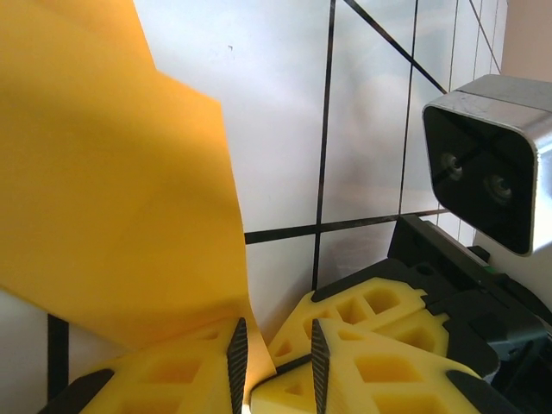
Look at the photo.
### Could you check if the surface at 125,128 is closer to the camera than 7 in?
Yes.

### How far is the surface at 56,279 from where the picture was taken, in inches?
2.7

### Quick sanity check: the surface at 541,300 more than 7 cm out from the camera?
Yes.

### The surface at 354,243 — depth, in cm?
17.6

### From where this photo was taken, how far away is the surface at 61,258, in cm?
6.9

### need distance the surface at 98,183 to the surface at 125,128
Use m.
0.014

